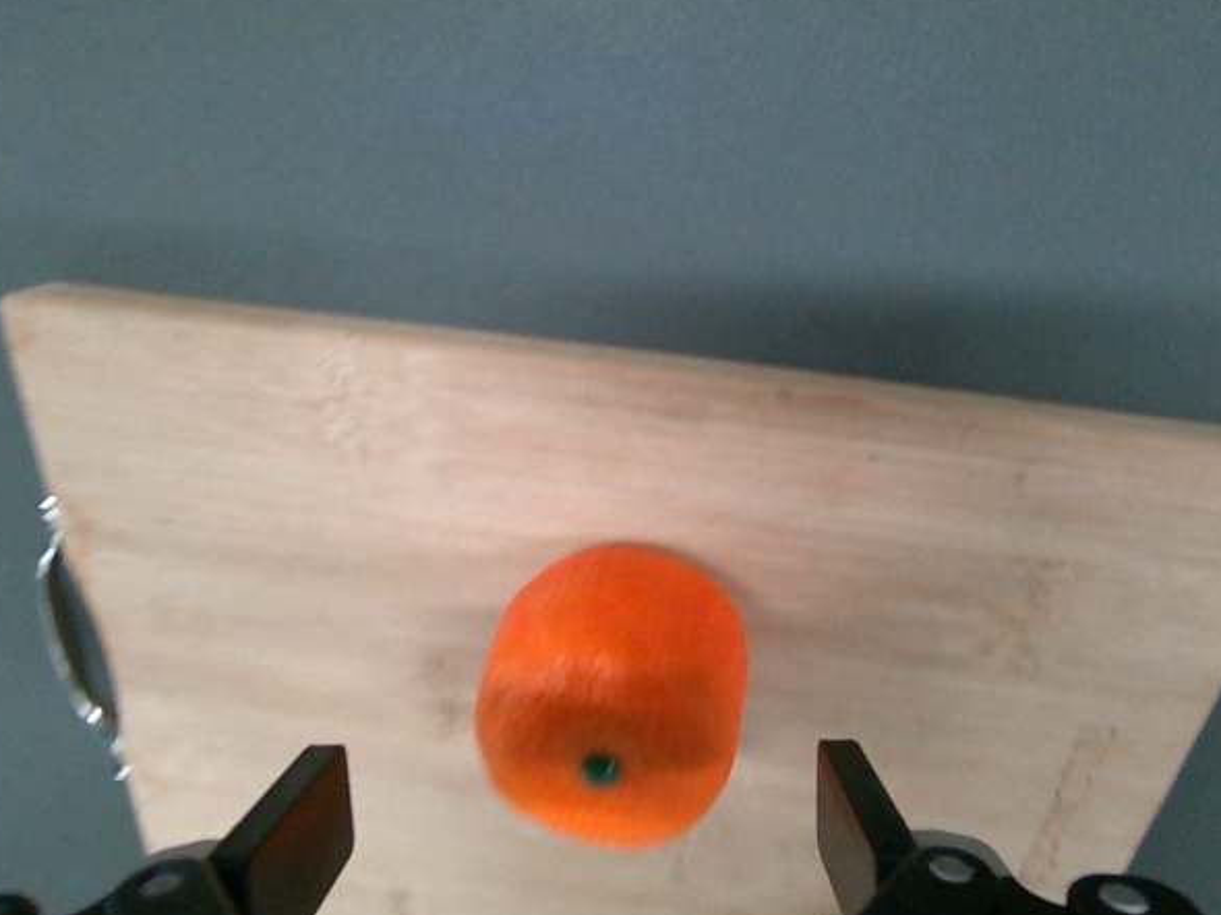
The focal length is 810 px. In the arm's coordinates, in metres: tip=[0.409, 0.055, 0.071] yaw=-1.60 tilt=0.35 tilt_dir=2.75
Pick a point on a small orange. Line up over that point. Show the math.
Small orange: pixel (611, 700)
Where the gripper would land: (597, 750)
Error right in the image ≈ 0.004 m
Error up in the image ≈ 0.011 m
Image right, in the arm's axes = (cos(yaw), sin(yaw)) = (cos(-1.60), sin(-1.60)) = (-0.029, -1.000)
Image up, in the arm's axes = (-sin(yaw), cos(yaw)) = (1.000, -0.029)
Move = error right · image right + error up · image up = 0.004 · (-0.029, -1.000) + 0.011 · (1.000, -0.029) = (0.011, -0.004) m
Goal = tip + move = (0.409, 0.055) + (0.011, -0.004) = (0.420, 0.051) m
Length of the move = √(0.011² + (-0.004)²) = 0.012 m
Lined up to begin with (within 0.02 m)? 0.012 < 0.02, so yes
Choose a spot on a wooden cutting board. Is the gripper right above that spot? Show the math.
Wooden cutting board: pixel (1010, 595)
Where the gripper would land: (597, 750)
Error right in the image ≈ 0.101 m
Error up in the image ≈ 0.013 m
Image right, in the arm's axes = (cos(yaw), sin(yaw)) = (cos(-1.60), sin(-1.60)) = (-0.029, -1.000)
Image up, in the arm's axes = (-sin(yaw), cos(yaw)) = (1.000, -0.029)
Move = error right · image right + error up · image up = 0.101 · (-0.029, -1.000) + 0.013 · (1.000, -0.029) = (0.010, -0.101) m
Goal = tip + move = (0.409, 0.055) + (0.010, -0.101) = (0.419, -0.046) m
Length of the move = √(0.010² + (-0.101)²) = 0.101 m
Lined up (within 0.02 m)? 0.101 ≥ 0.02, so no
